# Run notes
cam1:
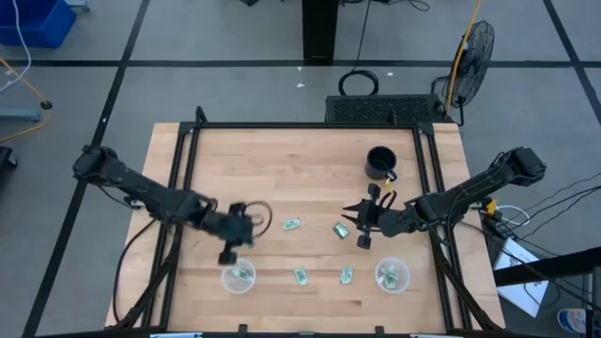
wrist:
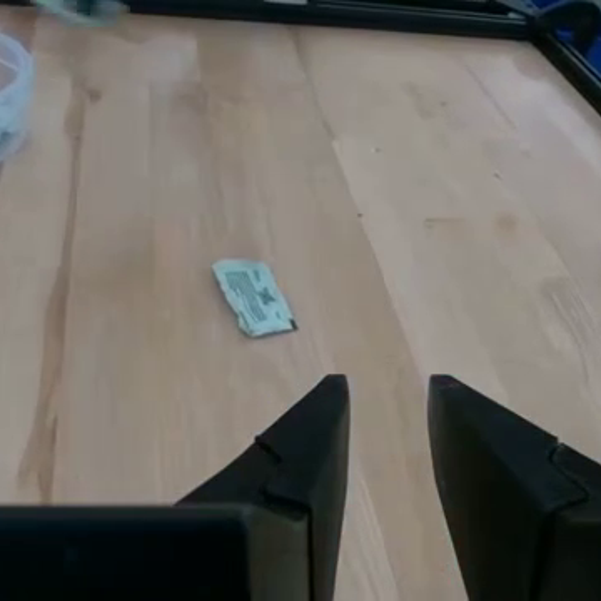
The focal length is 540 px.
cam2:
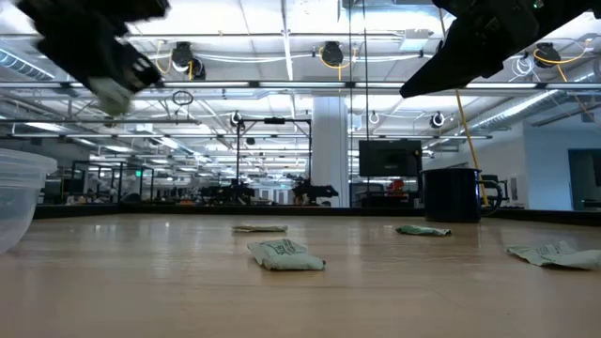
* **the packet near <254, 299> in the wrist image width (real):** 1.2 inches
